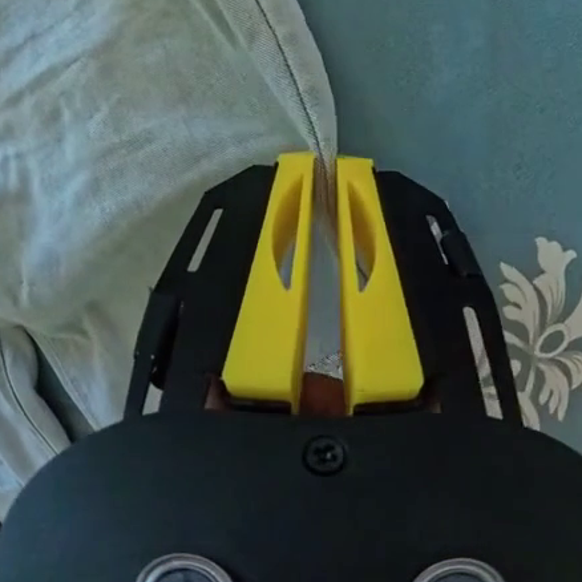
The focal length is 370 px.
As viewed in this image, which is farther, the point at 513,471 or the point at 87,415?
the point at 87,415

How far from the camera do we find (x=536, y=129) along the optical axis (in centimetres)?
15.8

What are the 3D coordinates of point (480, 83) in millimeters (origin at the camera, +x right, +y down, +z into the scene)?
(100, -103, 156)

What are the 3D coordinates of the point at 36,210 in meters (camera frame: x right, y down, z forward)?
(-0.173, -0.042, 0.217)

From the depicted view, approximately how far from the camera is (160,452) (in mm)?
56

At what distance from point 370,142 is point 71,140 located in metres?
0.184

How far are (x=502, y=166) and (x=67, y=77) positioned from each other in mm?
268

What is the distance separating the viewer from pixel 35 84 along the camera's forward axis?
0.622 ft

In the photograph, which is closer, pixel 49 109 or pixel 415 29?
pixel 415 29

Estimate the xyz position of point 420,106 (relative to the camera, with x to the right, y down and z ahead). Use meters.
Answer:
(0.067, -0.092, 0.166)

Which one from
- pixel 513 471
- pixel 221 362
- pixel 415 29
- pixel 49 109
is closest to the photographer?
pixel 513 471

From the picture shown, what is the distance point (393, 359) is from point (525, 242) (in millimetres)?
160

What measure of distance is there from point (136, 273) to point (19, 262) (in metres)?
0.096

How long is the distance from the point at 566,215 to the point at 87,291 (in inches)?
11.67

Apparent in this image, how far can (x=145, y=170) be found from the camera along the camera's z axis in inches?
7.58

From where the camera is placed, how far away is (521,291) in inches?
7.52

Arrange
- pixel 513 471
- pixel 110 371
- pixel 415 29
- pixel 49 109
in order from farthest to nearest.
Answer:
pixel 110 371, pixel 49 109, pixel 415 29, pixel 513 471

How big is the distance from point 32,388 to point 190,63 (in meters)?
0.272

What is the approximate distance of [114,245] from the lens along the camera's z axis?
0.211 meters

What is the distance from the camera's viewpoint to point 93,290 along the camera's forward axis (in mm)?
229

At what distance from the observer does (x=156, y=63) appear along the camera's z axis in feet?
0.573

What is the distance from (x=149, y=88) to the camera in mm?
180
